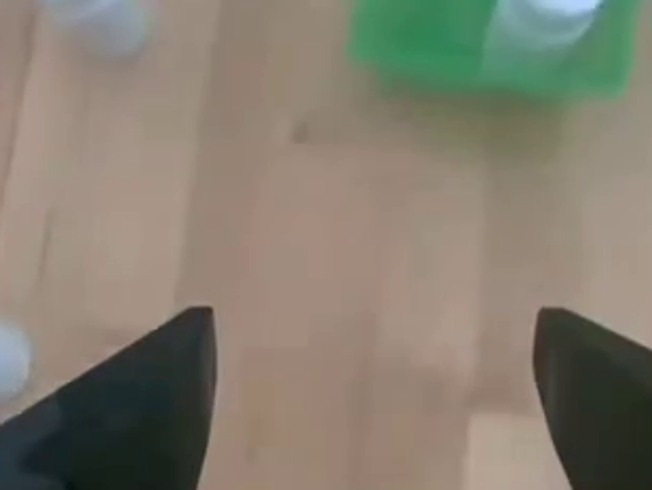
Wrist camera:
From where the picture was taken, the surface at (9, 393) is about 0.321 metres away.
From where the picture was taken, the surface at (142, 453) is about 0.068 metres away.
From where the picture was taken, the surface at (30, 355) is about 0.330 metres away.
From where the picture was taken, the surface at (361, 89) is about 0.339 metres away.
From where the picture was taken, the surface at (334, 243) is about 0.329 metres away.
